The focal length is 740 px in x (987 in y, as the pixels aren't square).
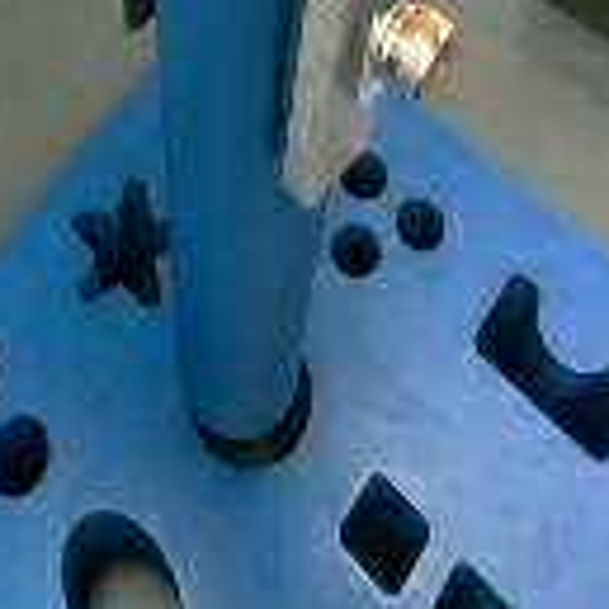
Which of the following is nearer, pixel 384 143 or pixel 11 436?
pixel 11 436

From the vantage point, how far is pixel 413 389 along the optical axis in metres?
0.269

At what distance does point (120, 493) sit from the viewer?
9.74 inches

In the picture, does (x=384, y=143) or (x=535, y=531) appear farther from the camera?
(x=384, y=143)

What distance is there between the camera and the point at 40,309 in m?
0.269

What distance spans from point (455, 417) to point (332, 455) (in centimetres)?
4.3

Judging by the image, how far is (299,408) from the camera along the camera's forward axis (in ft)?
0.971

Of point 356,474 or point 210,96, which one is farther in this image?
point 356,474

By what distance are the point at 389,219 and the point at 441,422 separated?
0.063m

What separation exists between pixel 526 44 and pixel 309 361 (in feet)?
0.669

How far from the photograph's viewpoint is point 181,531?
245 mm

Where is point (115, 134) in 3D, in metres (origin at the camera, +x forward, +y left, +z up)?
(0.299, 0.079, 0.053)

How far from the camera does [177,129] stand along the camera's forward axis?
16.2 centimetres

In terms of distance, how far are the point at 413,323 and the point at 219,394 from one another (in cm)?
8.3

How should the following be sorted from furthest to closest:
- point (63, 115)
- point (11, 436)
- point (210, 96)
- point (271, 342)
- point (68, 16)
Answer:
1. point (68, 16)
2. point (63, 115)
3. point (11, 436)
4. point (271, 342)
5. point (210, 96)

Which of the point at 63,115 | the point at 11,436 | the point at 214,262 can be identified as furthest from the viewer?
the point at 63,115

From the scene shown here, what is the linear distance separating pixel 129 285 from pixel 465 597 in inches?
6.45

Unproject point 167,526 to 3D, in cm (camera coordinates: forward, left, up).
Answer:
(24.5, 4.5, -5.5)

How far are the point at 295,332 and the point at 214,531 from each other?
65 millimetres

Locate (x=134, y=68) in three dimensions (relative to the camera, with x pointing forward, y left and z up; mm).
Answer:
(374, 89, 93)

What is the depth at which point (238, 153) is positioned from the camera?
6.19 inches

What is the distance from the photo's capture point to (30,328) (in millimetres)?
266

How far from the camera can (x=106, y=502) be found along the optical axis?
24.6 centimetres
